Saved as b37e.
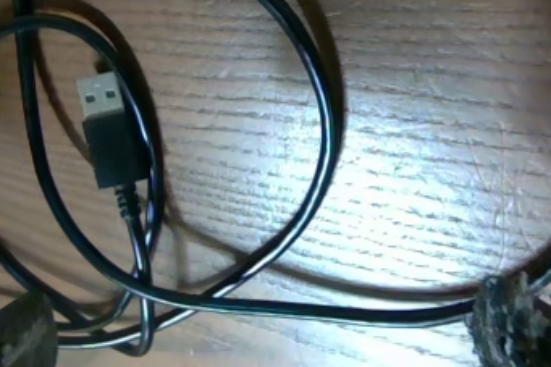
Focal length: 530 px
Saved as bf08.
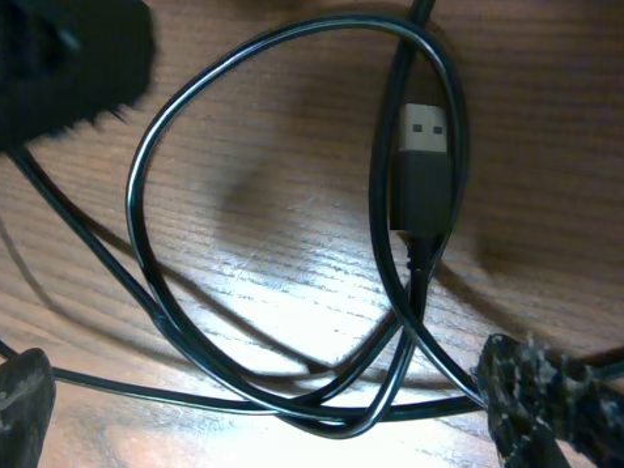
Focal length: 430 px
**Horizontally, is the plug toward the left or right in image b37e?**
left

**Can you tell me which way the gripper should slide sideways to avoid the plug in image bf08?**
left

